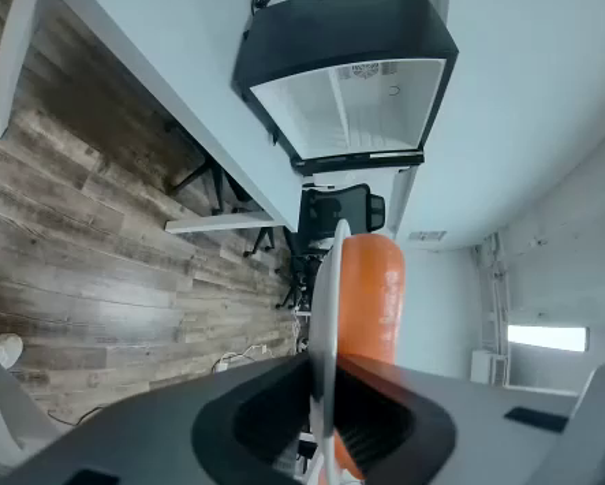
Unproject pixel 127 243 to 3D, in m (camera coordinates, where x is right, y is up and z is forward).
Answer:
(-0.820, 0.002, 0.811)

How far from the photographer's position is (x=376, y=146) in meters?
0.656

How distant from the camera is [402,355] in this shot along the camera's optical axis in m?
3.012

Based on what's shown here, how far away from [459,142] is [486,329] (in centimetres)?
325.8

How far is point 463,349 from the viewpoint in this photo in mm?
2703

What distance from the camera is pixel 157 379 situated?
2.803 feet

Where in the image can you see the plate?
[322,290]

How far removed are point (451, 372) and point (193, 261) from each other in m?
4.113

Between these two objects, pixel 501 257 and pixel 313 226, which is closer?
pixel 313 226

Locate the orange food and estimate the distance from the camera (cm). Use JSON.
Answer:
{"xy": [370, 290], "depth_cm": 10.5}

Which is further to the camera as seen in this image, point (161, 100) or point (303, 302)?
point (303, 302)

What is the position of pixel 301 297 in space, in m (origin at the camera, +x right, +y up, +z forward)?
(-0.022, -0.741, 2.725)

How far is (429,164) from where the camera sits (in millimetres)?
1503

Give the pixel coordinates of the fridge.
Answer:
[348, 51]

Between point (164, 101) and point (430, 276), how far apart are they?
3.948 meters

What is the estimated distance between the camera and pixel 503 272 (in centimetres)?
222.8

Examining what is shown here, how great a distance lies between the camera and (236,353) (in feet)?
5.069

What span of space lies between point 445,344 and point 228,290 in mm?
3559

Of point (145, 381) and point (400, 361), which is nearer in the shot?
point (145, 381)

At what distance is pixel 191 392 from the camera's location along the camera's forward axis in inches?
2.39
